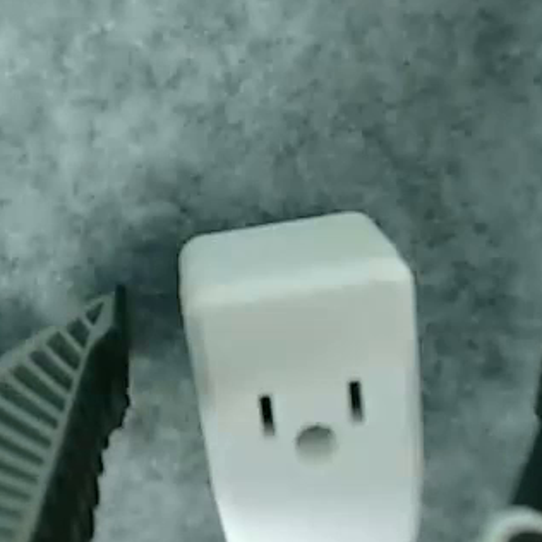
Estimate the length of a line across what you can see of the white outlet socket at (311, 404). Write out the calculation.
Physical span ≈ 3.3 cm
Edge pixels: (201, 422), (419, 388)
Apparent span = √((419 − 201)² + (422 − 388)²) = 221 px
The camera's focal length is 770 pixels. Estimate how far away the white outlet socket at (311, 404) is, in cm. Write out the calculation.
Depth = focal length × physical span ÷ apparent span = 770 × 3.3 ÷ 221 = 11.5 cm
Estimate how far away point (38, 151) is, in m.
0.122
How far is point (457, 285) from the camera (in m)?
0.135
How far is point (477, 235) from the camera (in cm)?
13.2
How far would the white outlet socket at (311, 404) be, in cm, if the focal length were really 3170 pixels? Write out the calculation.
Depth = focal length × physical span ÷ apparent span = 3170 × 3.3 ÷ 221 = 47.3 cm
